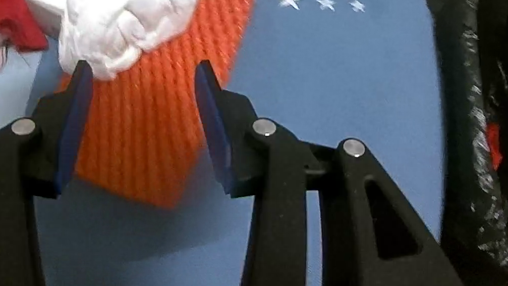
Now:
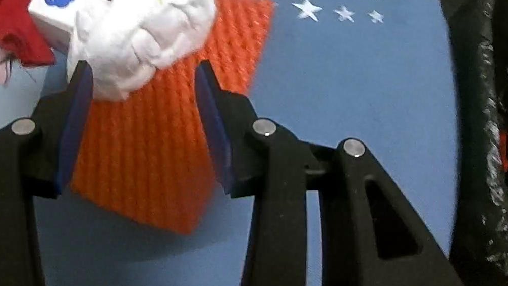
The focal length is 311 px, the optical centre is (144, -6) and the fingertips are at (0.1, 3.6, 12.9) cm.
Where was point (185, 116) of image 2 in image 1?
[169, 96]
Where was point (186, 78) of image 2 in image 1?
[171, 60]
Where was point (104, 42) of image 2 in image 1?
[92, 22]
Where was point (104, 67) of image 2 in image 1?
[92, 45]
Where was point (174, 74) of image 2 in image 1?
[159, 56]
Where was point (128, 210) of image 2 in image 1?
[116, 185]
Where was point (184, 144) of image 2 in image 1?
[169, 122]
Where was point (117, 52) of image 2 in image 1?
[104, 31]
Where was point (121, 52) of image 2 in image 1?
[108, 31]
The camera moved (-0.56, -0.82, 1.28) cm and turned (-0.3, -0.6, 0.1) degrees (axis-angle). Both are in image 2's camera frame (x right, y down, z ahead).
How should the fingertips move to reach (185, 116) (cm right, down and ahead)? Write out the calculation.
In image 1: (169, 96)
Lens distortion: too large to triangulate
Depth by eye ≈ 15.0 cm
Right of the camera ≈ 2.1 cm
Down from the camera ≈ 6.3 cm
From the fingertips = (right, down, depth) - fingertips = (2.1, 6.3, 15.0) - (0.1, 3.6, 12.9) = (2.0, 2.7, 2.1) cm
Between the fingers? no
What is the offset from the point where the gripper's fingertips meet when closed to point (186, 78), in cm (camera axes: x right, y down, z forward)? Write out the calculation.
In image 1: (171, 60)
Lens distortion: small
Without the rotation = (171, 60) rotated by (0.3, 0.6, -0.1) degrees = (174, 58)
Disparity in y = 58 - 78 = -20 px
Pixels from centre = 58 - (-6) = 64 px
Depth = (focal length × move down - pixels from centre × move ahead) / disparity = (311 × (-0.82) - 64 × 1.28) / (-20) = (-255.02 - 81.92) / (-20) = -336.94 / (-20) = 16.8 cm
Right of the camera ≈ 2.4 cm
Down from the camera ≈ 4.7 cm
From the fingertips = (right, down, depth) - fingertips = (2.4, 4.7, 16.8) - (0.1, 3.6, 12.9) = (2.3, 1.1, 3.9) cm
Between the fingers? no
